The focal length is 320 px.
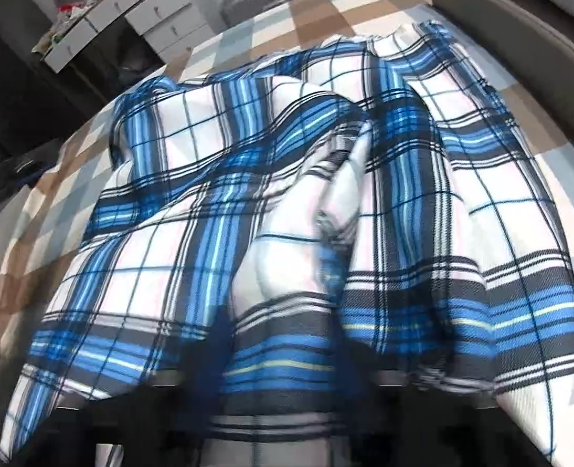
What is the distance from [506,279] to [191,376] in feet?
0.43

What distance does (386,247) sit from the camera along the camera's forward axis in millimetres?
131

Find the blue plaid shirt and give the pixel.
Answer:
(259,162)

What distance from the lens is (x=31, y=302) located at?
0.28 metres

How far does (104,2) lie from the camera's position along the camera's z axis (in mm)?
1117

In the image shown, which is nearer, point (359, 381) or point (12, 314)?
point (359, 381)

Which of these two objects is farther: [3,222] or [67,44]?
[67,44]

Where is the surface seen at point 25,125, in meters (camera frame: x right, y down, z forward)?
(-1.778, -0.728, 1.560)

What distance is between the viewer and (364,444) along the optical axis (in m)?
0.06

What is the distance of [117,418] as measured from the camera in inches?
2.52

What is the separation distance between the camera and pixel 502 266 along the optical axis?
0.398ft

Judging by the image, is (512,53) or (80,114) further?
(80,114)

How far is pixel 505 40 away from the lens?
0.17 metres

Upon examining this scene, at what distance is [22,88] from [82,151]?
1.73m

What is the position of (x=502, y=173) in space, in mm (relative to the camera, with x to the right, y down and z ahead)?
(117, -31, 144)

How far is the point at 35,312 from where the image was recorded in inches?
10.58

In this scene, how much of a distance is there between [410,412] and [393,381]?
1.5 cm

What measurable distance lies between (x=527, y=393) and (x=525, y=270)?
54 mm
